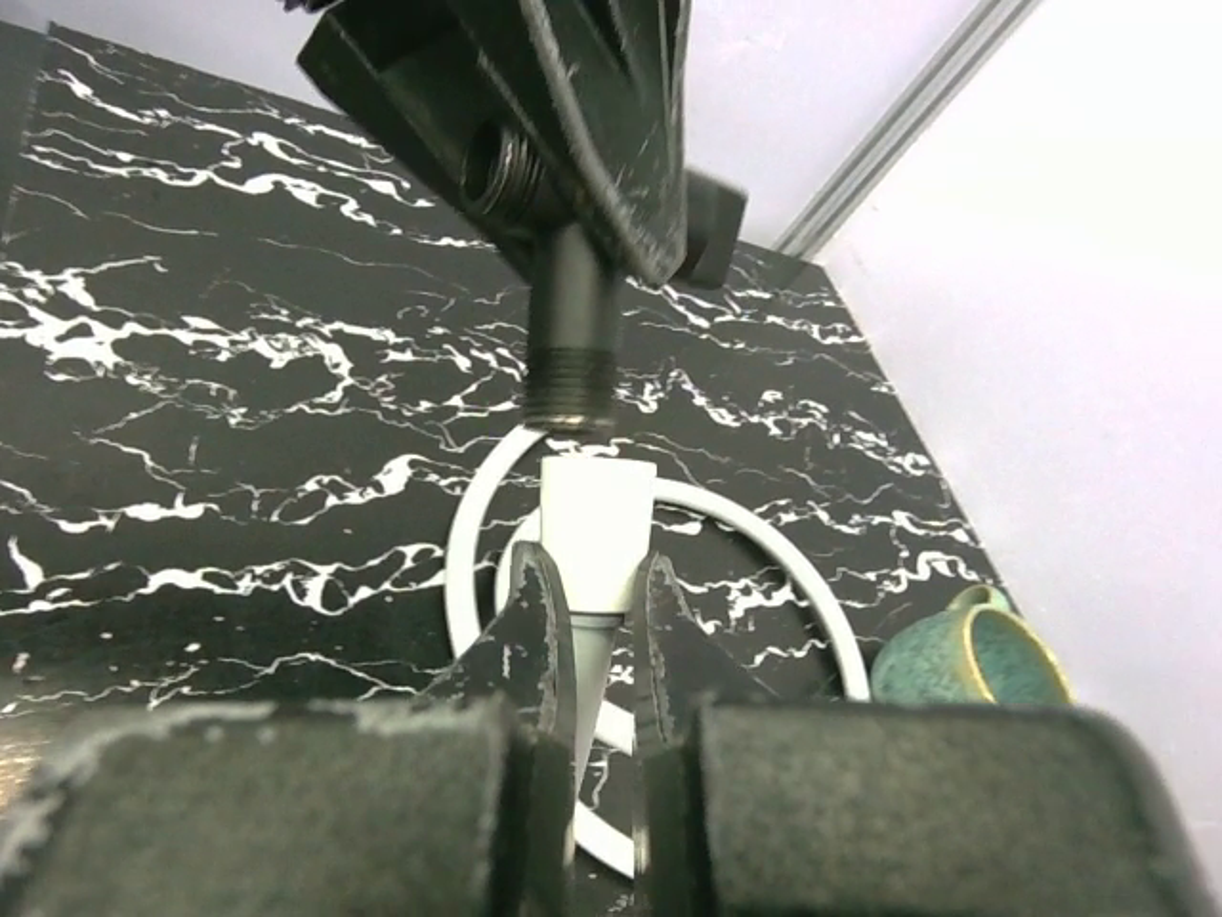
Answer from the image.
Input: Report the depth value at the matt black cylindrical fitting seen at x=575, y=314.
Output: 150 millimeters.
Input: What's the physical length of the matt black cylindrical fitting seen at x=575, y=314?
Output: 41 millimeters.
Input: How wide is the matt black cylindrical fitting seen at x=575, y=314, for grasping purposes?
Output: 18 millimeters.
